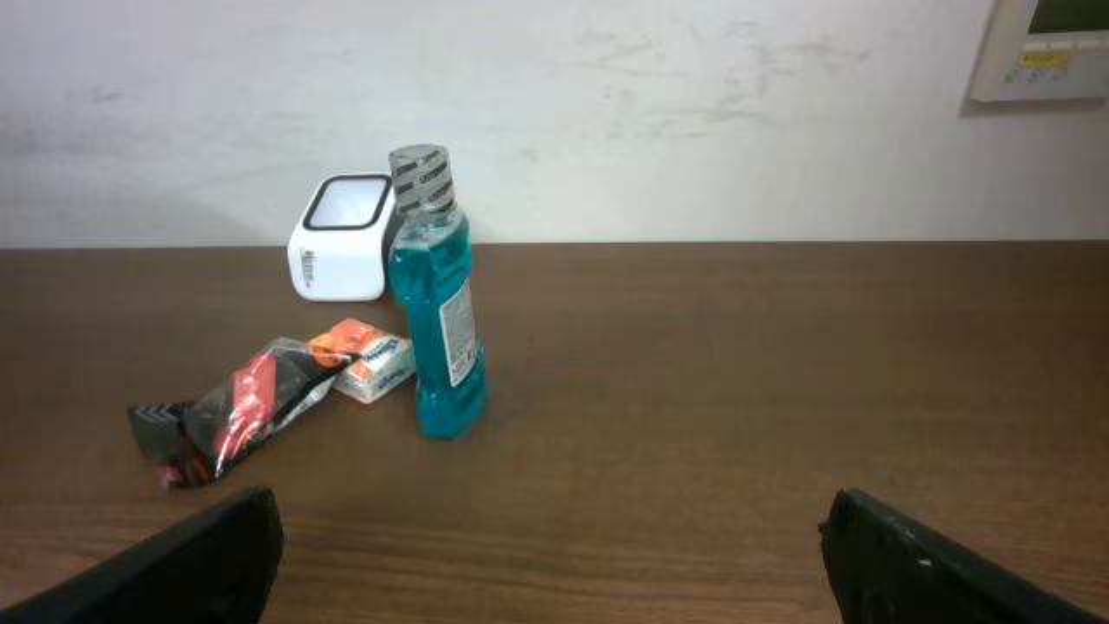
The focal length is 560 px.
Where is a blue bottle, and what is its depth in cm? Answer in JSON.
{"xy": [434, 259], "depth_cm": 29.8}
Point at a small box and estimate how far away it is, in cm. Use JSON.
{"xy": [383, 366], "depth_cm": 39.0}
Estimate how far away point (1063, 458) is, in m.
0.320
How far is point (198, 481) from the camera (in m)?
0.334
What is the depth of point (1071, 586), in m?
0.253
